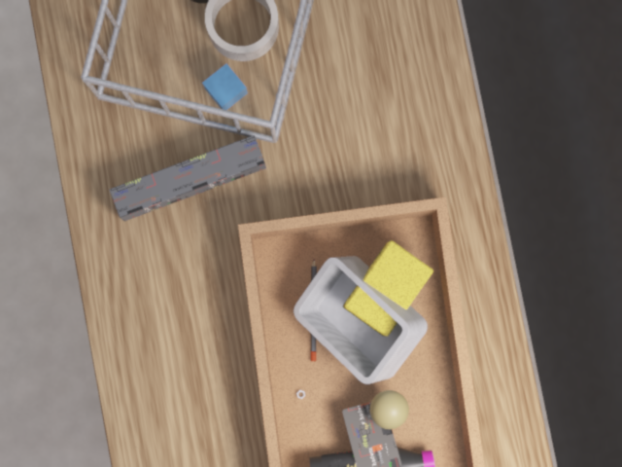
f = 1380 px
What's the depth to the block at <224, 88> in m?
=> 1.75 m
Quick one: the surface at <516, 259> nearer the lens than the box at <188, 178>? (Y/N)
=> N
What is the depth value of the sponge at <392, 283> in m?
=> 1.68 m
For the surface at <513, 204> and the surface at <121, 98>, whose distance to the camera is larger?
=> the surface at <513, 204>
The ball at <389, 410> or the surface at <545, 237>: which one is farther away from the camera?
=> the surface at <545, 237>
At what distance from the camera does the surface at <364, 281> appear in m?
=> 1.68 m
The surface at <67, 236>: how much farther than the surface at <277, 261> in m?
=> 0.80 m
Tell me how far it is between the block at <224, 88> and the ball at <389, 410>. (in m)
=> 0.46 m
